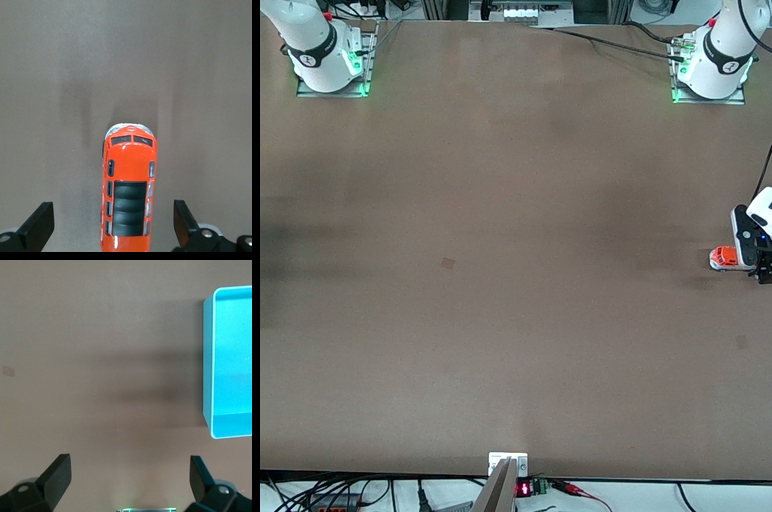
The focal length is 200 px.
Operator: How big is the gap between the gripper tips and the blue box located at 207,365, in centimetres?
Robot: 36.1 cm.
